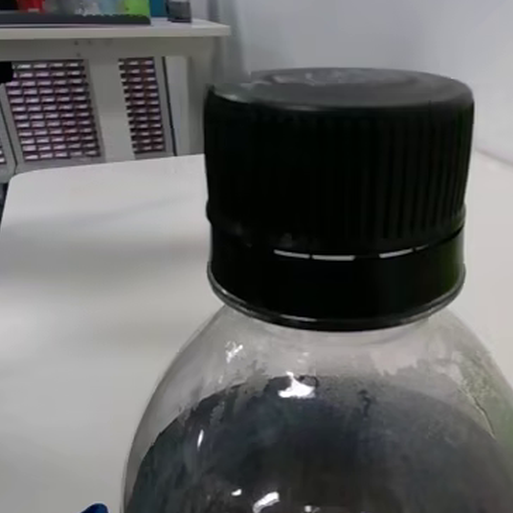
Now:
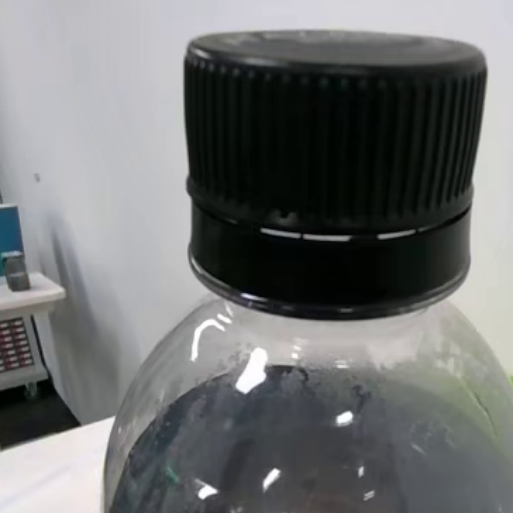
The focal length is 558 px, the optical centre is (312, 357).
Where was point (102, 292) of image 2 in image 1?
[265, 45]
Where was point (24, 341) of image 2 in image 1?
[159, 123]
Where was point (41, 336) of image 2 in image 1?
[177, 118]
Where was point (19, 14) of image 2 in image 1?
out of view
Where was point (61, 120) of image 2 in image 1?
out of view
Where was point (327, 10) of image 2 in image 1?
out of view
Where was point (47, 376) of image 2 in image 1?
hidden
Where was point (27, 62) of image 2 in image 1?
out of view
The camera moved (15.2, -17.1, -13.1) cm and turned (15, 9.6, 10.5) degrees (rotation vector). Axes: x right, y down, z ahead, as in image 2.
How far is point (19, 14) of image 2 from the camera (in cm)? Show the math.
In image 1: out of view, so can't triangulate
Depth ~ 164.5 cm
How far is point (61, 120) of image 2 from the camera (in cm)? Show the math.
In image 1: out of view, so can't triangulate
Depth ~ 158.1 cm
